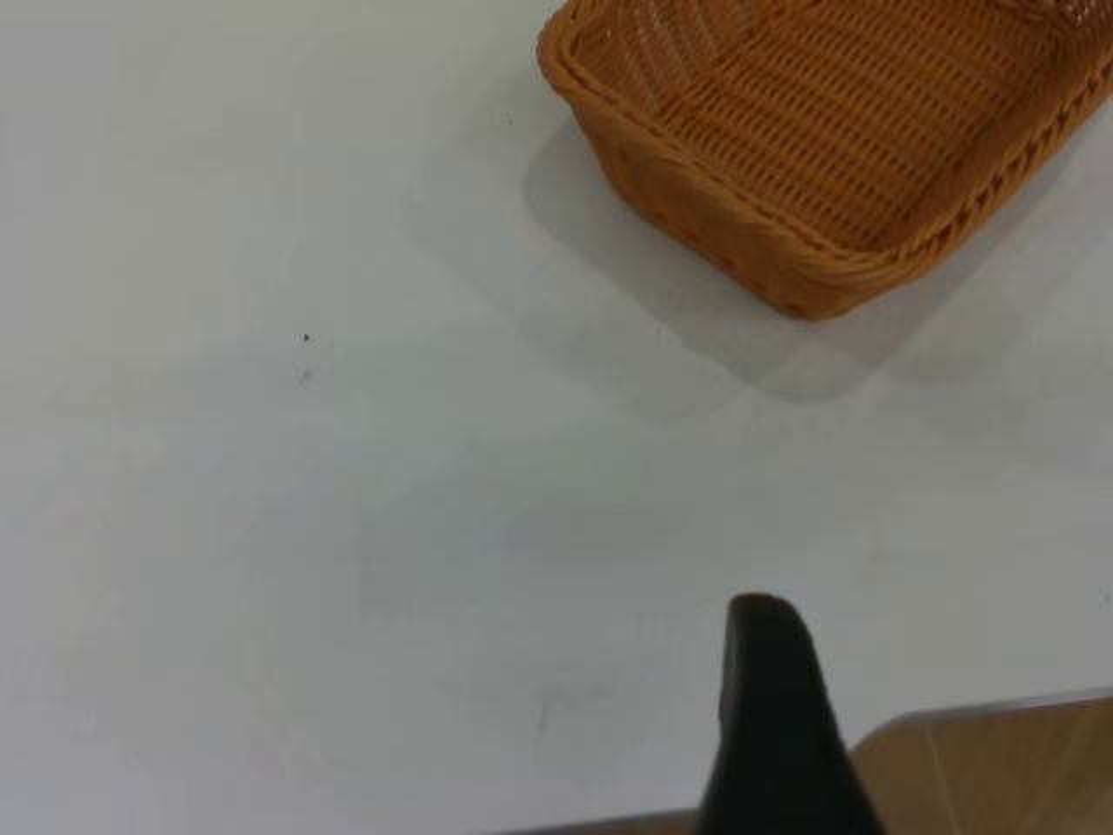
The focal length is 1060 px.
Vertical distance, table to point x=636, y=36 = 0.06m.
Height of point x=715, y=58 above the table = 0.03m.
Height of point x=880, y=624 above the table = 0.00m.
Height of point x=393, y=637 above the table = 0.00m.
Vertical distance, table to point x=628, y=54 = 0.06m.
